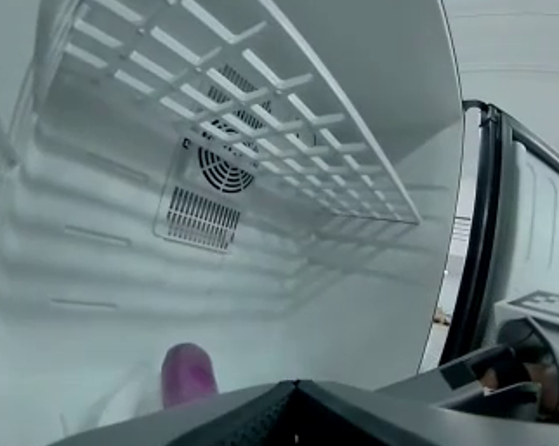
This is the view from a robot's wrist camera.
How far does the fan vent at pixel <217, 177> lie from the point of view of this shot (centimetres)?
Maybe 27.2 centimetres.
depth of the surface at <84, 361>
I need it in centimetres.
The camera is 18.5 centimetres from the surface at <84, 361>.
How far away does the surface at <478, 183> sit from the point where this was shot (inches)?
Close to 10.9 inches.
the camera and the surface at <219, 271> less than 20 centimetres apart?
No.
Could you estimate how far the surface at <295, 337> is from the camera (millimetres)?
The depth is 368 millimetres.
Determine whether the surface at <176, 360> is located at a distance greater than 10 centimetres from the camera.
Yes.
